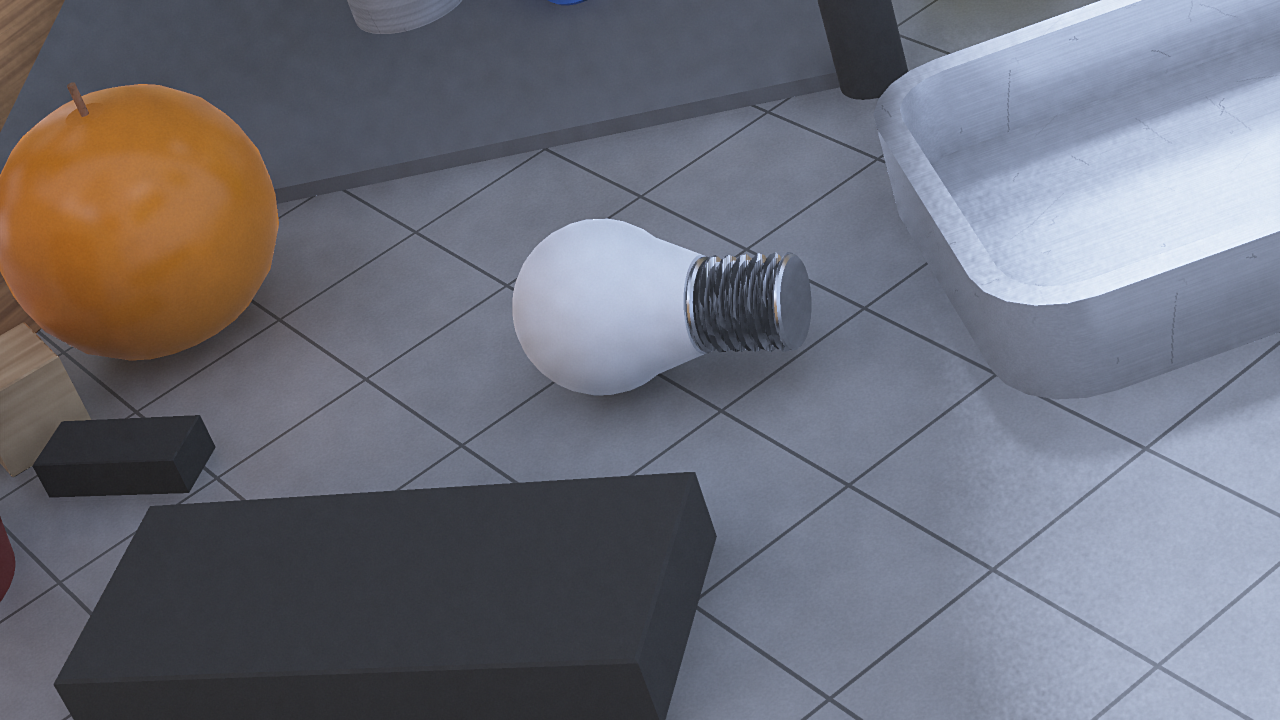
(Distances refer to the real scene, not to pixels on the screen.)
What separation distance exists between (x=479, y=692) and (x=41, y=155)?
0.770 feet

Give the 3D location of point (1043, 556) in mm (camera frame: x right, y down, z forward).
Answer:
(93, 45, 564)

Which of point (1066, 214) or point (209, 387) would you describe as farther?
point (209, 387)

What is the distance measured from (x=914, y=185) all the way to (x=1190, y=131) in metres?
0.088

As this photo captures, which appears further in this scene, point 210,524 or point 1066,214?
point 1066,214

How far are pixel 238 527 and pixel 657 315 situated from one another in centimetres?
11.9

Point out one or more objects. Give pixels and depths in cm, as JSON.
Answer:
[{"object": "box", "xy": [402, 606], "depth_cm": 57.6}, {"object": "bulb", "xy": [648, 305], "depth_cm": 62.8}]

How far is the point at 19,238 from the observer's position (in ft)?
2.280

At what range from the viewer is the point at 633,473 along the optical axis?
2.066 ft

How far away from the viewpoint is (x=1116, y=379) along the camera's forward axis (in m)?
0.602

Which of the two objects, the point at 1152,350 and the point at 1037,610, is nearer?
the point at 1037,610

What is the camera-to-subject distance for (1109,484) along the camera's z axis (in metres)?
0.578

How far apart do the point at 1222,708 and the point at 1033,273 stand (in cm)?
16.5

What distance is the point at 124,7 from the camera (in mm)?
930

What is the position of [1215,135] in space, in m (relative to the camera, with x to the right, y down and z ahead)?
(0.159, -0.062, 0.673)

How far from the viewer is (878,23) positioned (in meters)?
0.728

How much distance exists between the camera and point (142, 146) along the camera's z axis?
691 millimetres

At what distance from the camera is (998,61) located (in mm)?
689
